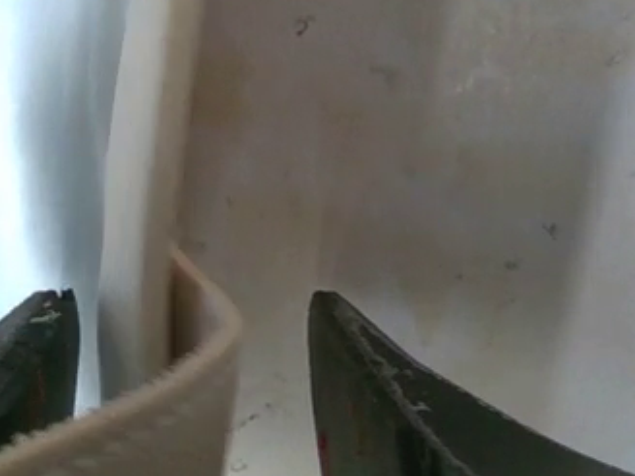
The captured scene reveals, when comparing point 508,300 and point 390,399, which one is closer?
point 390,399

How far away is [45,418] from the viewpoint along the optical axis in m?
0.118

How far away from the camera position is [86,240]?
16.2cm

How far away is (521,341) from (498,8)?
0.185 feet

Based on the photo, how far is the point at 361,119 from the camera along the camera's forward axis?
150mm

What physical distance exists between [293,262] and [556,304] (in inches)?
1.84

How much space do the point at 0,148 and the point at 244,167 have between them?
0.159ft

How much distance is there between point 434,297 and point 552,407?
27mm

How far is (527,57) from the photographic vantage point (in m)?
0.139

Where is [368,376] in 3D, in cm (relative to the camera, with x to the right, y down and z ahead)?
(0.6, 1.7, 10.4)

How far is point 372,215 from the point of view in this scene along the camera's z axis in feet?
0.503

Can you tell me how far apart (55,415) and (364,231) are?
2.48 inches

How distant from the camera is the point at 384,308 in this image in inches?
6.16

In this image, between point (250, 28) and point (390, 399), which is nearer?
point (390, 399)

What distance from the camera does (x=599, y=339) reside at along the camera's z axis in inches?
5.75

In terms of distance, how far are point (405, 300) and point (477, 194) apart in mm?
23

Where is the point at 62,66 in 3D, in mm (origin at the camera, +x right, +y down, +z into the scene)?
(-47, -32, 149)

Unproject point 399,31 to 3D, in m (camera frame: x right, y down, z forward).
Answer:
(0.014, -0.035, 0.145)

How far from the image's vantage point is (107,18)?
0.144 m

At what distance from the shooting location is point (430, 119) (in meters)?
0.146
